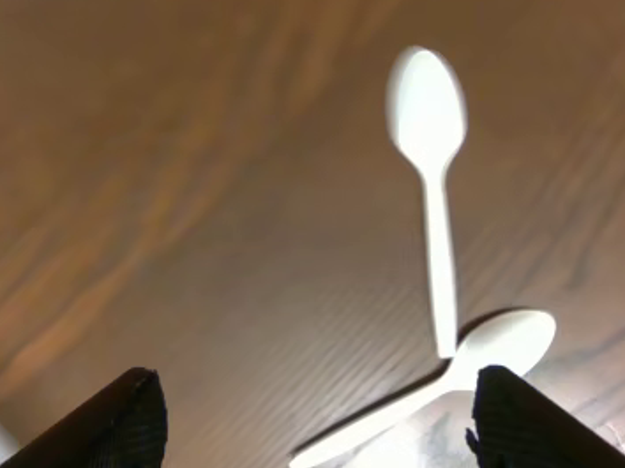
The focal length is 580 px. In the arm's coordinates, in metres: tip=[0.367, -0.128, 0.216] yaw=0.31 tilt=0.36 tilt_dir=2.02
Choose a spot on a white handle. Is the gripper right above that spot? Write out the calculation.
White handle: pixel (368, 426)
Where the gripper would land: (332, 239)
Gap right in the image ≈ 0.022 m
Gap up in the image ≈ -0.110 m
Image right, in the arm's axes = (cos(yaw), sin(yaw)) = (cos(0.31), sin(0.31)) = (0.952, 0.305)
Image up, in the arm's axes = (-sin(yaw), cos(yaw)) = (-0.305, 0.952)
Move = gap right × image right + gap up × image up = 0.022 × (0.952, 0.305) + (-0.110) × (-0.305, 0.952) = (0.054, -0.098) m
Goal = tip + move = (0.367, -0.128) + (0.054, -0.098) = (0.421, -0.226) m
Distance to move = √(0.054² + (-0.098)²) = 0.112 m
Lined up (within 0.02 m)? 0.112 ≥ 0.02, so no
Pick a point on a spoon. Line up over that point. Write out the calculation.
Spoon: pixel (509, 339)
Where the gripper would land: (332, 239)
Gap right in the image ≈ 0.098 m
Gap up in the image ≈ -0.055 m
Image right, in the arm's axes = (cos(yaw), sin(yaw)) = (cos(0.31), sin(0.31)) = (0.952, 0.305)
Image up, in the arm's axes = (-sin(yaw), cos(yaw)) = (-0.305, 0.952)
Move = gap right × image right + gap up × image up = 0.098 × (0.952, 0.305) + (-0.055) × (-0.305, 0.952) = (0.110, -0.022) m
Goal = tip + move = (0.367, -0.128) + (0.110, -0.022) = (0.477, -0.150) m
Distance to move = √(0.110² + (-0.022)²) = 0.112 m
Lined up before the move (within 0.02 m)? 0.112 ≥ 0.02, so no
